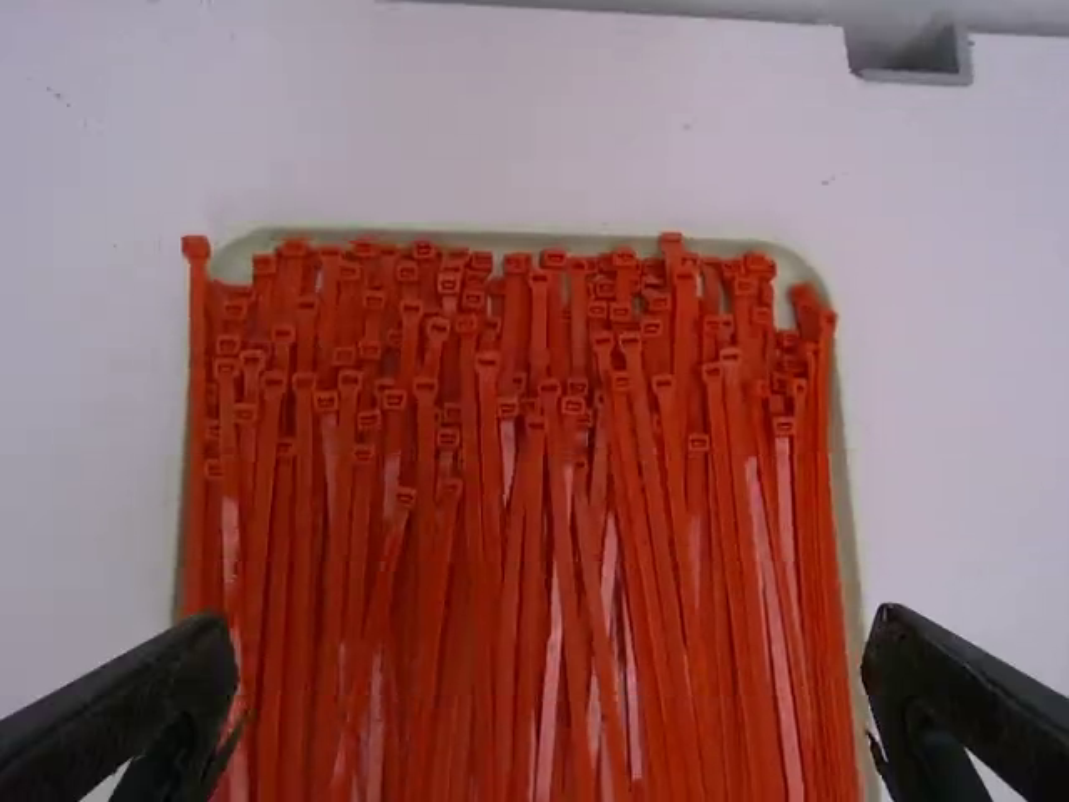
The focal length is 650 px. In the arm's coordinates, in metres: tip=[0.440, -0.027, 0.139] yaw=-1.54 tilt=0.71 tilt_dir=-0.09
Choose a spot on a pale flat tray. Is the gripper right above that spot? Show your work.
Pale flat tray: pixel (809, 273)
Going straight down, the gripper lands at: (512, 599)
Offset right in the picture ~ 0.128 m
Offset up in the picture ~ 0.135 m
Picture right, in the arm's axes = (cos(yaw), sin(yaw)) = (cos(-1.54), sin(-1.54)) = (0.031, -1.000)
Picture up, in the arm's axes = (-sin(yaw), cos(yaw)) = (1.000, 0.031)
Move = offset right * picture right + offset up * picture up = 0.128 * (0.031, -1.000) + 0.135 * (1.000, 0.031) = (0.139, -0.124) m
New position = tip + move = (0.440, -0.027) + (0.139, -0.124) = (0.579, -0.151) m
Distance to move = sqrt(0.139**2 + (-0.124)**2) = 0.186 m
Lined up (within 0.02 m)? 0.186 >= 0.02, so no
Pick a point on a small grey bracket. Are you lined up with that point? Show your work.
Small grey bracket: pixel (906, 50)
Going straight down, the gripper lands at: (512, 599)
Offset right in the picture ~ 0.204 m
Offset up in the picture ~ 0.272 m
Picture right, in the arm's axes = (cos(yaw), sin(yaw)) = (cos(-1.54), sin(-1.54)) = (0.031, -1.000)
Picture up, in the arm's axes = (-sin(yaw), cos(yaw)) = (1.000, 0.031)
Move = offset right * picture right + offset up * picture up = 0.204 * (0.031, -1.000) + 0.272 * (1.000, 0.031) = (0.278, -0.196) m
New position = tip + move = (0.440, -0.027) + (0.278, -0.196) = (0.718, -0.223) m
Distance to move = sqrt(0.278**2 + (-0.196)**2) = 0.340 m
Lined up (within 0.02 m)? 0.340 >= 0.02, so no
